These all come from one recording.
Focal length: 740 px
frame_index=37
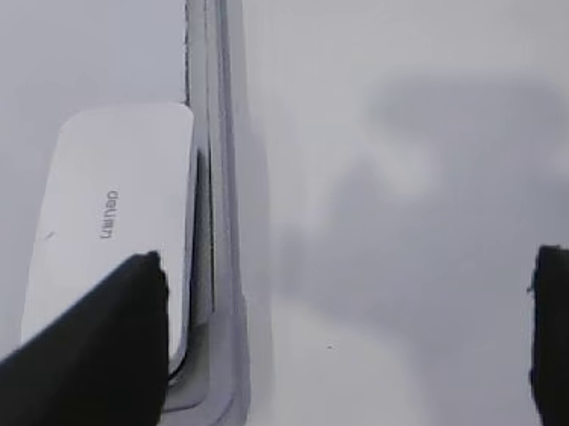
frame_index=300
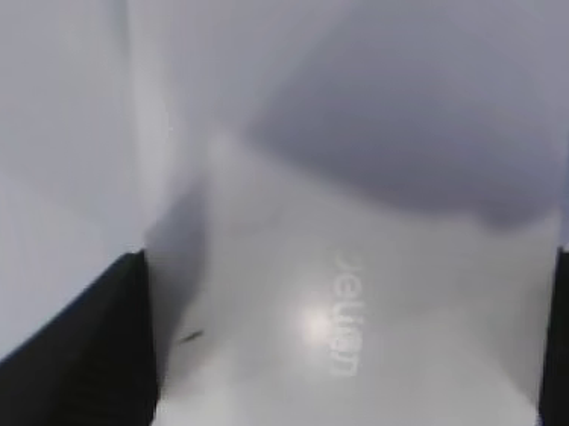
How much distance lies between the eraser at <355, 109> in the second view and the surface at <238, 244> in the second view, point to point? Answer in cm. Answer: 2.6 cm
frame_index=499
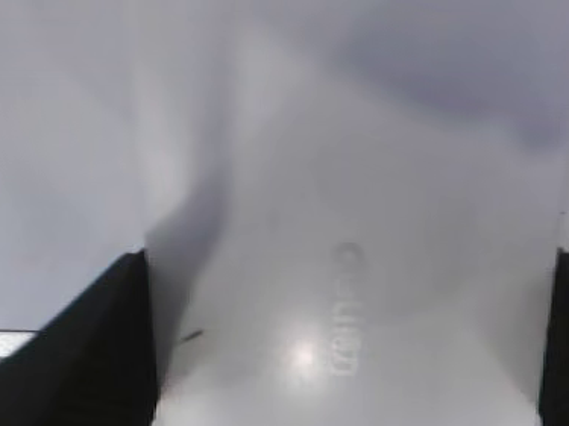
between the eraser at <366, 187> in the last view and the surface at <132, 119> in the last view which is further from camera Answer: The surface at <132, 119> in the last view
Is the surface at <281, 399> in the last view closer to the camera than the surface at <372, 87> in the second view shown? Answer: No
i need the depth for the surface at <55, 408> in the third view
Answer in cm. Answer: 8.3 cm
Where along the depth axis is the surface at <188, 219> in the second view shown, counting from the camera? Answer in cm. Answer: 10.8 cm
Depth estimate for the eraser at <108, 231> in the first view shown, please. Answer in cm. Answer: 31.8 cm
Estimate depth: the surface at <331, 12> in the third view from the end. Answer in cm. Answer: 43.2 cm
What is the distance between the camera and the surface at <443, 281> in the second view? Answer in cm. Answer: 10.8 cm
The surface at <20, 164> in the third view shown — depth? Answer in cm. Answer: 22.2 cm
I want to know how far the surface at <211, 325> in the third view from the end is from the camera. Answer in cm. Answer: 32.1 cm
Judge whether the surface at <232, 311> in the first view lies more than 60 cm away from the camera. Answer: No
